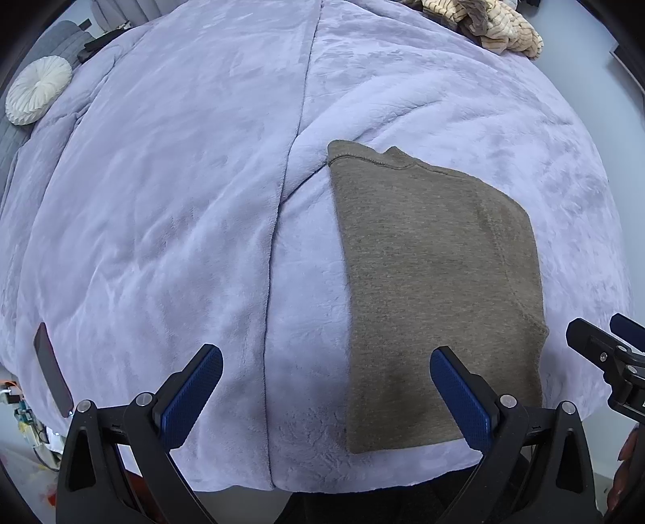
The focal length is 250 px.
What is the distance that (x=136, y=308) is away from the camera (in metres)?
0.22

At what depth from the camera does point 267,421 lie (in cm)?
20.1

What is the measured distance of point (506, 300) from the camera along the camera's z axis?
19.7 centimetres

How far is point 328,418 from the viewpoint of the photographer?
20.2 cm

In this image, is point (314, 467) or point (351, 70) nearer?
point (314, 467)

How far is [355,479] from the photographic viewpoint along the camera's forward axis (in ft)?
0.58

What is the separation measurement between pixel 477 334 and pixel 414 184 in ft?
0.56

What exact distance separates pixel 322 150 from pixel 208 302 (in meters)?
0.21

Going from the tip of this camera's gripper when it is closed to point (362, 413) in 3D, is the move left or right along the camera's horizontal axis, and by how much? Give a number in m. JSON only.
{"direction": "right", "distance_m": 0.031}

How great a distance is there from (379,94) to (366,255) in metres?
0.25

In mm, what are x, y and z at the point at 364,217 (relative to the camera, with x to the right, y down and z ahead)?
(39, -53, 233)

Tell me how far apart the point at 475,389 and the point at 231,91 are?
44.1 cm

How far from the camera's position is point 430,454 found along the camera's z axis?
0.18 m

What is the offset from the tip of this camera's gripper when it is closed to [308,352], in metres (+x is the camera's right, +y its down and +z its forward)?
(-0.015, 0.041, 0.095)

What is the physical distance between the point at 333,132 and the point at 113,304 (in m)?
0.34

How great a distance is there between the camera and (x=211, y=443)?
0.18 metres

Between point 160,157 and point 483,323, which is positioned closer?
point 483,323

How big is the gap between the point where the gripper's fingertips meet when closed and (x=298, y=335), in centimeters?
10.6

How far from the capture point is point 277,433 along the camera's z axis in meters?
0.20

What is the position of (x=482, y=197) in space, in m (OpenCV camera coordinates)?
(0.186, -0.088, 0.240)

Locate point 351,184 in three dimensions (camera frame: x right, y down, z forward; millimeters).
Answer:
(28, -89, 240)

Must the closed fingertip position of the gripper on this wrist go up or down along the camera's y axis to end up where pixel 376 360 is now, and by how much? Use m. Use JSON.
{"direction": "down", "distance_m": 0.037}

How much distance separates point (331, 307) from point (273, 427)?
0.13 m

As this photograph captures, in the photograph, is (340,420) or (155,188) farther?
(155,188)

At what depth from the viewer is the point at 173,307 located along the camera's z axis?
22.1 centimetres
